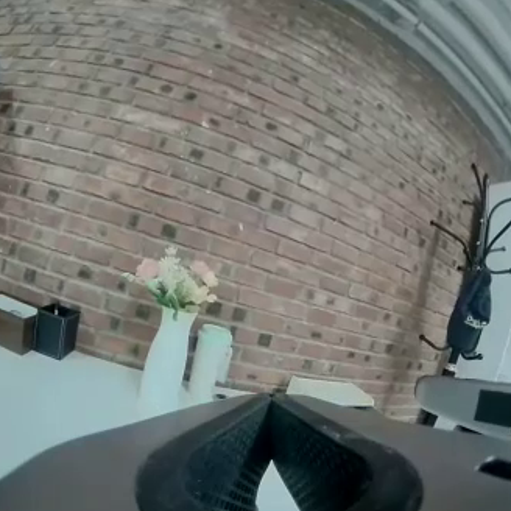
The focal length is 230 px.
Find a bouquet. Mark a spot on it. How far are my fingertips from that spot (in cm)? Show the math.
Where the fingertips would meet: pixel (279, 391), depth ≈ 11.0 cm
Bouquet: pixel (178, 285), depth ≈ 42.6 cm
Forward = object depth - fingertip depth = 42.6 - 11.0 = 31.6 cm
Right of the fingertips ≈ -16.7 cm
Down from the fingertips ≈ -4.8 cm
Straight-line distance = √(forward² + right² + down²) = √(31.6² + (-16.7)² + (-4.8)²) = 36.1 cm
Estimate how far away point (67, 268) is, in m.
0.537
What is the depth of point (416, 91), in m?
0.832
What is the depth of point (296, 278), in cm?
73.1
